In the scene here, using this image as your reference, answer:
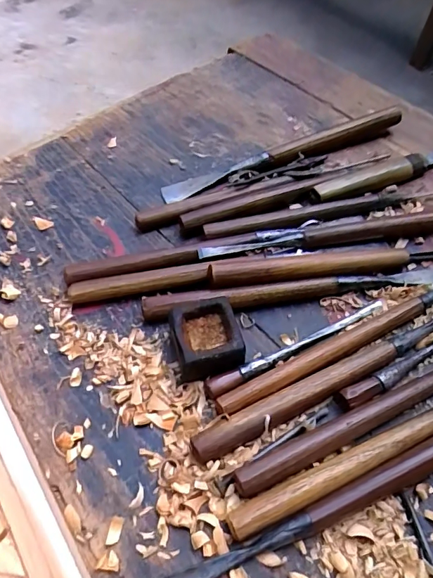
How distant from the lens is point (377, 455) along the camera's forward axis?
0.869 ft

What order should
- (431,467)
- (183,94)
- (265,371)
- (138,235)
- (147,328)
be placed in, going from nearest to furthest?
(431,467) → (265,371) → (147,328) → (138,235) → (183,94)

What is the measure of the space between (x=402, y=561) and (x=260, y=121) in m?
0.40

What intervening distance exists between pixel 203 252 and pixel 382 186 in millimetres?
177

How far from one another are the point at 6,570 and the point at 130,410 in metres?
0.11

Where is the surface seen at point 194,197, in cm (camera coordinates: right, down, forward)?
(-2.0, -8.3, 40.2)

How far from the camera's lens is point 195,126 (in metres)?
0.47

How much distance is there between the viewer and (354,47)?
4.094ft

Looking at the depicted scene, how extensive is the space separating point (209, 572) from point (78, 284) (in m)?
0.21

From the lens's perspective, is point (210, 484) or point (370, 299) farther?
point (370, 299)

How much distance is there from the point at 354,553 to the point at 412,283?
196mm

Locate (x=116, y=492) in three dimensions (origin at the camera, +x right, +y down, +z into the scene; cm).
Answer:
(-6.1, 12.3, 26.8)

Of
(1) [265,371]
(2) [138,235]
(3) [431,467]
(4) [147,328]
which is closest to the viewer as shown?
(3) [431,467]

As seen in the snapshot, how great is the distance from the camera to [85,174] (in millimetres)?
442

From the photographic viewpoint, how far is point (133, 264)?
0.35 meters

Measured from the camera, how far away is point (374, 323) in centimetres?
31.9

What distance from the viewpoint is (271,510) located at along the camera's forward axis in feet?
0.81

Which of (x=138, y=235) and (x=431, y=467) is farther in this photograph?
(x=138, y=235)

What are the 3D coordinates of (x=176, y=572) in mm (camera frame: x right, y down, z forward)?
(-22, 155, 242)

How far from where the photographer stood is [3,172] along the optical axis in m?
0.45

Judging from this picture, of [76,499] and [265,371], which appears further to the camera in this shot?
[265,371]

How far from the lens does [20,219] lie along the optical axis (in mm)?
403

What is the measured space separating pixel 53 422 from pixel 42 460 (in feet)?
0.08
